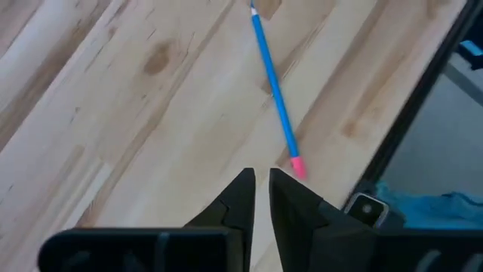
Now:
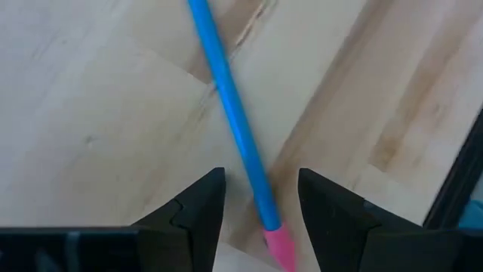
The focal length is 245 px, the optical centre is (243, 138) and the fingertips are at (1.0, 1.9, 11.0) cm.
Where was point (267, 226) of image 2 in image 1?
[293, 154]
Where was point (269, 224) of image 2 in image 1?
[294, 153]
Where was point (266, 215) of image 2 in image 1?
[292, 150]
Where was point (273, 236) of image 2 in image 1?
[295, 159]
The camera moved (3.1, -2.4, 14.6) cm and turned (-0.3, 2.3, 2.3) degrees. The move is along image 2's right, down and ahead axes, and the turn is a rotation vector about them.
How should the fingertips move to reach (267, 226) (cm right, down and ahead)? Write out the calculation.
Same point in image 1: (293, 154)
Lens distortion: small
Without the rotation = (293, 154) rotated by (0.3, -2.3, -2.3) degrees = (283, 151)
Shift in y = 151 - 226 = -75 px
Pixels from centre = 151 - 138 = 13 px
Depth = (focal length * move down - pixels from centre * move ahead) / shift = (245 * (-2.4) - 13 * 14.6) / (-75) = (-588 - 189.8) / (-75) = -777.8 / (-75) = 10.4 cm
Right of the camera = (x - centre x) * depth / focal length = (267 - 243) * 10.4 / 245 = 1.0 cm
Down from the camera = (y - centre y) * depth / focal length = (226 - 138) * 10.4 / 245 = 3.7 cm
Offset = (right, down, depth) - fingertips = (1.0, 3.7, 10.4) - (1.0, 1.9, 11.0) = (0.0, 1.8, -0.6) cm
Would closing now pinch that exact spot? maybe
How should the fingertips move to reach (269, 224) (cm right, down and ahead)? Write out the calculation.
Same point in image 1: (294, 153)
Lens distortion: small
Without the rotation = (294, 153) rotated by (0.3, -2.3, -2.3) degrees = (284, 150)
Shift in y = 150 - 224 = -74 px
Pixels from centre = 150 - 138 = 12 px
Depth = (focal length * move down - pixels from centre * move ahead) / shift = (245 * (-2.4) - 12 * 14.6) / (-74) = (-588 - 175.2) / (-74) = -763.2 / (-74) = 10.3 cm
Right of the camera = (x - centre x) * depth / focal length = (269 - 243) * 10.3 / 245 = 1.1 cm
Down from the camera = (y - centre y) * depth / focal length = (224 - 138) * 10.3 / 245 = 3.6 cm
Offset = (right, down, depth) - fingertips = (1.1, 3.6, 10.3) - (1.0, 1.9, 11.0) = (0.1, 1.7, -0.7) cm
Would closing now pinch that exact spot? maybe
